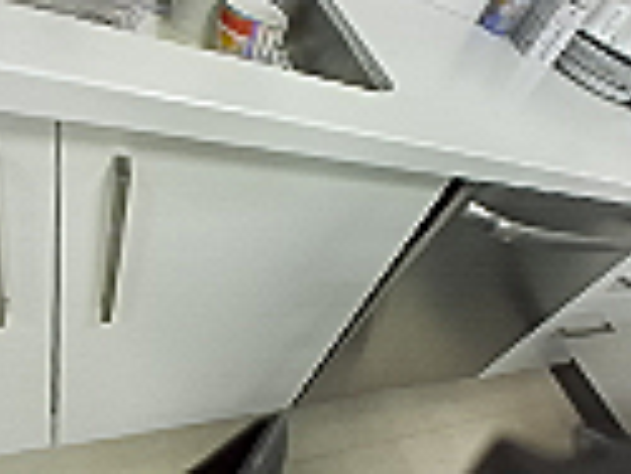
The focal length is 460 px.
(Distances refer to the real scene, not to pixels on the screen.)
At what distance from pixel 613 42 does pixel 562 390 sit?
1217 mm

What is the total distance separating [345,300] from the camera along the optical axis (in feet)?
2.626

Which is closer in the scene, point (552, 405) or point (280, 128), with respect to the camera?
point (280, 128)

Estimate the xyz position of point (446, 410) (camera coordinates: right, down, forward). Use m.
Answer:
(0.413, 0.548, 1.411)

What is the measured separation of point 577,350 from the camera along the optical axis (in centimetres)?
156.8

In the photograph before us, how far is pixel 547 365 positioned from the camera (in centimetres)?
169.6

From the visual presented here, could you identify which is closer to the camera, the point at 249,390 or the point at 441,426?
the point at 249,390

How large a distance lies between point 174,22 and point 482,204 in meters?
0.547

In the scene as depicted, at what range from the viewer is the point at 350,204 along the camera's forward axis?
0.605 metres

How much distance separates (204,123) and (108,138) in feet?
0.314

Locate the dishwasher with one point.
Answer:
(487, 284)

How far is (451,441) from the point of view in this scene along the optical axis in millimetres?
1339

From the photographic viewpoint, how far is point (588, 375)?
1557 mm

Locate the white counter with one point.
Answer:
(461, 113)

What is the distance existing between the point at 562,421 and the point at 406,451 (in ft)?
2.272

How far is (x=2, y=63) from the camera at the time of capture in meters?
0.342

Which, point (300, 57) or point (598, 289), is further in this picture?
point (598, 289)

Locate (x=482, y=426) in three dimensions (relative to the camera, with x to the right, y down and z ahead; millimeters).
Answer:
(530, 603, 1418)

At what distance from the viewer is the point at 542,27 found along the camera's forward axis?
105.1 centimetres
